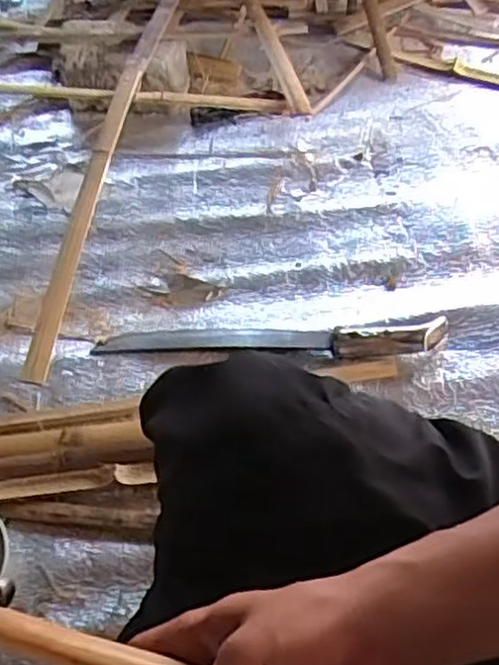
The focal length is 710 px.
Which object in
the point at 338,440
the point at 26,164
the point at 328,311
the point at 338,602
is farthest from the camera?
the point at 26,164

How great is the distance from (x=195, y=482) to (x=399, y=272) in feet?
1.56

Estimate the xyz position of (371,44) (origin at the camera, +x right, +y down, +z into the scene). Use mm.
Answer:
(214, -504, 1217)

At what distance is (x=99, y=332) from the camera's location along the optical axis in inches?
33.82

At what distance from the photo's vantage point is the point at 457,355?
78.5cm

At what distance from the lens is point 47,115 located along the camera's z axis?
3.752 ft

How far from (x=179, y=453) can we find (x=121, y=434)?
21.8 centimetres

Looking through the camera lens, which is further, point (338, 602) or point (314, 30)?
point (314, 30)

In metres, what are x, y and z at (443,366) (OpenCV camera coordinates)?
(0.217, 0.038, 0.782)

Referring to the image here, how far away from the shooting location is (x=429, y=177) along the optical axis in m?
0.99

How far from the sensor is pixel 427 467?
1.628ft

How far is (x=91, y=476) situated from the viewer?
0.71 metres

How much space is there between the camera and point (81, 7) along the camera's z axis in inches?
53.66

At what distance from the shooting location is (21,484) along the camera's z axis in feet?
2.35

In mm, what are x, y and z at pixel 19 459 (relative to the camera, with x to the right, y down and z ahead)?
(-234, 130, 735)

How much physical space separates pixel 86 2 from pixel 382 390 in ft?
3.35

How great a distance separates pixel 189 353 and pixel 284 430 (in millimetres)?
319

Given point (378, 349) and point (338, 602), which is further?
point (378, 349)

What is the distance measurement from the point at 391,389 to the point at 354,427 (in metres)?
0.26

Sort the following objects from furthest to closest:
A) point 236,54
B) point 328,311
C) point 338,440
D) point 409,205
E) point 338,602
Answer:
point 236,54 → point 409,205 → point 328,311 → point 338,440 → point 338,602

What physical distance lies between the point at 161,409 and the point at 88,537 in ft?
0.60

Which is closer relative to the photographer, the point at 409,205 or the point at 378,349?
the point at 378,349

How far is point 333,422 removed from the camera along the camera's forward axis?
51.6 centimetres
